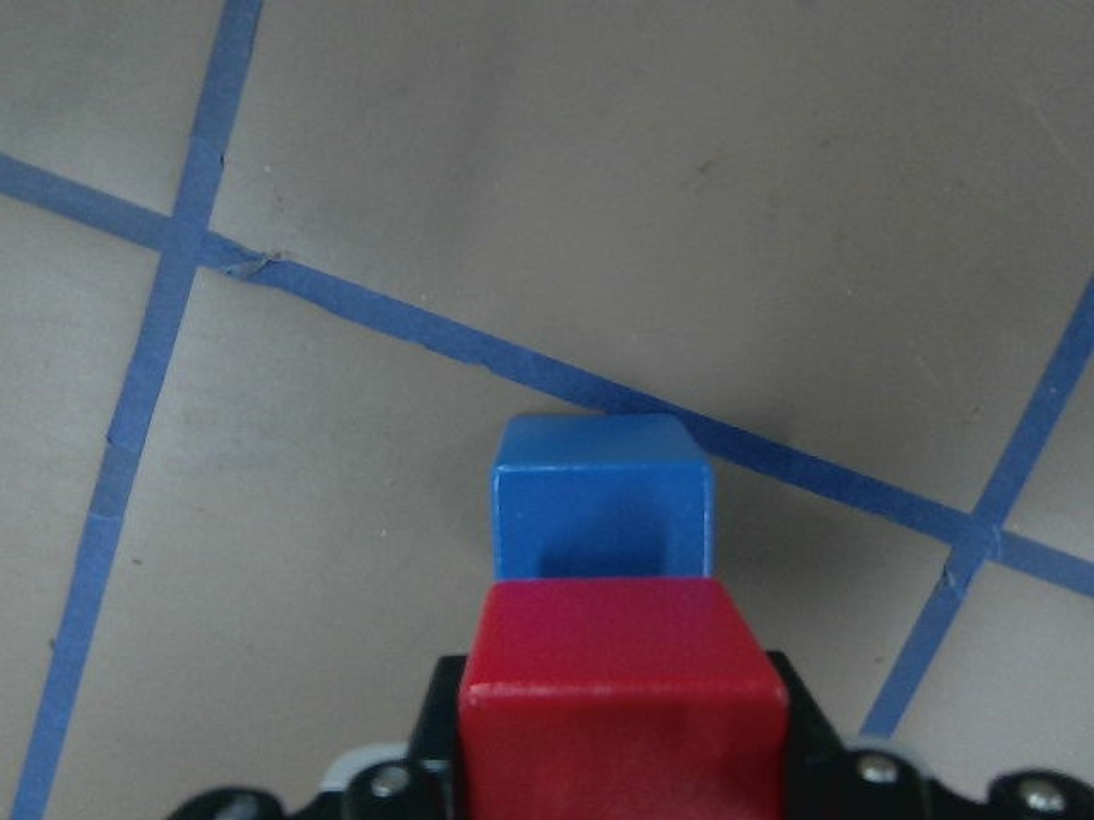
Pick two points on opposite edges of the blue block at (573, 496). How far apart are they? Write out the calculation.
Real size ≈ 4.9 cm
Edge pixels: (491, 499), (713, 493)
Size in pixels = √((713 - 491)² + (499 - 493)²) = 222 px
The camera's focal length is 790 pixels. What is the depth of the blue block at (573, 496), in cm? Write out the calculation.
Distance from the camera = focal length · real size / size in pixels = 790 · 4.9 / 222 = 17.4 cm
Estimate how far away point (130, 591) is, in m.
0.233
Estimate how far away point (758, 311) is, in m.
0.215
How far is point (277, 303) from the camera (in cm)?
21.5
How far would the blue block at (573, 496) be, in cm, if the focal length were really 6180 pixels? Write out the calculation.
Distance from the camera = focal length · real size / size in pixels = 6180 · 4.9 / 222 = 136.4 cm
